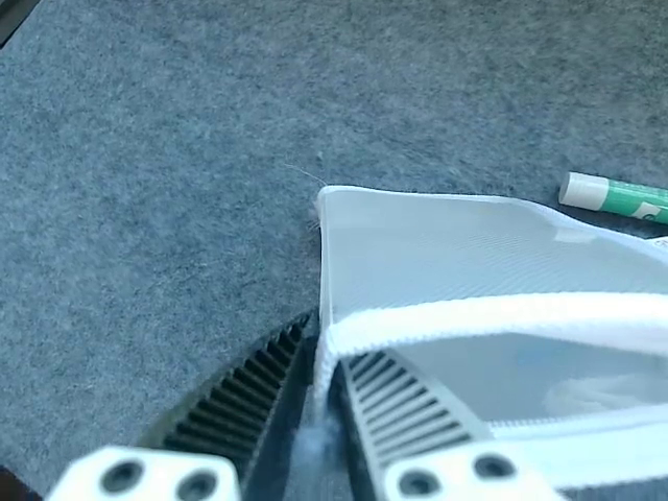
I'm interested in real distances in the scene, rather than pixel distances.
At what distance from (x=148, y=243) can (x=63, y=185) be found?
0.087 metres

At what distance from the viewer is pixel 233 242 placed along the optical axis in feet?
1.044

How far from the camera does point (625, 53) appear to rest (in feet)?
1.081

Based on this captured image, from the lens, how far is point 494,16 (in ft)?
1.153

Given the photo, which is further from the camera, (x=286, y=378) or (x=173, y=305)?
(x=173, y=305)

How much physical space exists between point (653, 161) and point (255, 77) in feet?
0.921

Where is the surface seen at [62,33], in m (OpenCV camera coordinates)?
(-0.230, -0.182, 0.398)

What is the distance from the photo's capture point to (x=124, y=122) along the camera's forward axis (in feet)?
1.182

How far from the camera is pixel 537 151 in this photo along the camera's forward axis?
313 mm

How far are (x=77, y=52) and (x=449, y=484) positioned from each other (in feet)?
1.438

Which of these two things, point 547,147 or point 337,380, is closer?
point 337,380

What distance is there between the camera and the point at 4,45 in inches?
16.11

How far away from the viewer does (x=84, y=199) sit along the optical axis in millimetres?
343

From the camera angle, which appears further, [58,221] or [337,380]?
[58,221]

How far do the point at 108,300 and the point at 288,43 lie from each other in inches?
9.07

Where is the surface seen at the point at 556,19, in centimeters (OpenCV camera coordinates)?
(16.1, -16.8, 34.4)

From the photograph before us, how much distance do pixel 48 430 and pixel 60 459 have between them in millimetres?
20

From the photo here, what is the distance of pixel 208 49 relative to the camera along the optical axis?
0.373 metres

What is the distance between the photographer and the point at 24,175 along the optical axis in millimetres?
356

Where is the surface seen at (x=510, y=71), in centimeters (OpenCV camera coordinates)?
(12.4, -12.6, 33.5)

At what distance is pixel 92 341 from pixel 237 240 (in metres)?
0.113
